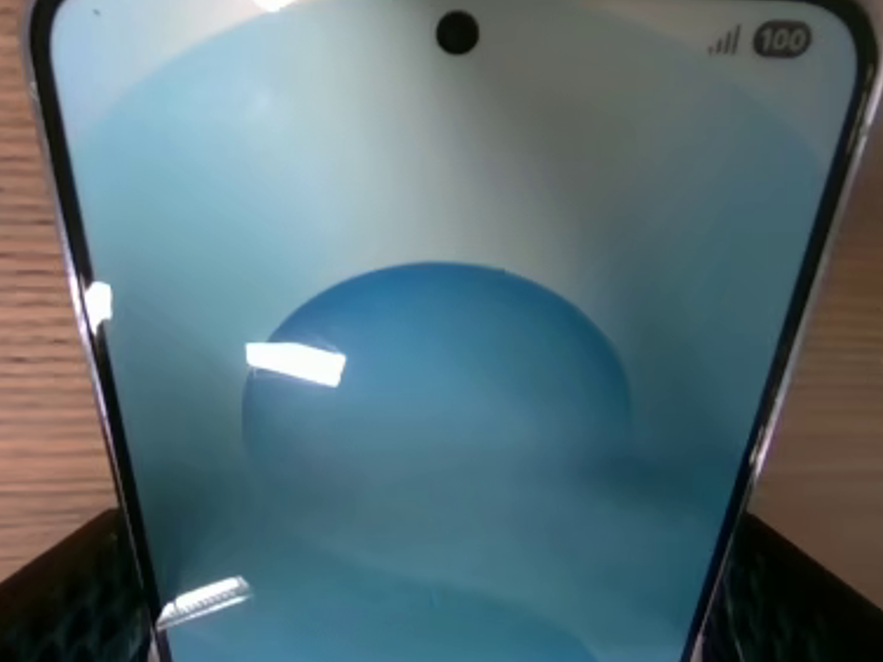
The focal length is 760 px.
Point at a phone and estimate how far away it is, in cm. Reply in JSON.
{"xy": [454, 184], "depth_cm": 6.8}
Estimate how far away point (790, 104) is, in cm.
6.5
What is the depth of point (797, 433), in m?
0.147
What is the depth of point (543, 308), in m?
0.074
